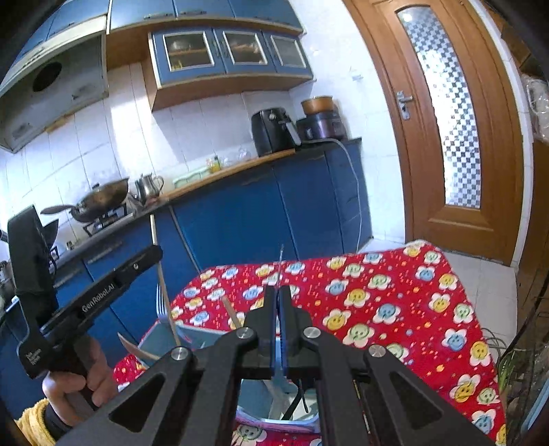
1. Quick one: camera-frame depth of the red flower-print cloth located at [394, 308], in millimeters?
254 mm
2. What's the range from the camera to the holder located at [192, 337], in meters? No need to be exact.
0.20 m
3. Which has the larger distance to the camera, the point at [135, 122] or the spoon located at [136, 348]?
the point at [135, 122]
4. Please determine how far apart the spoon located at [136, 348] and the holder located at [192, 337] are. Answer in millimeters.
65 mm
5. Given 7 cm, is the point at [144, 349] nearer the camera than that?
no
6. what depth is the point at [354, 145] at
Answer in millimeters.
1239 mm
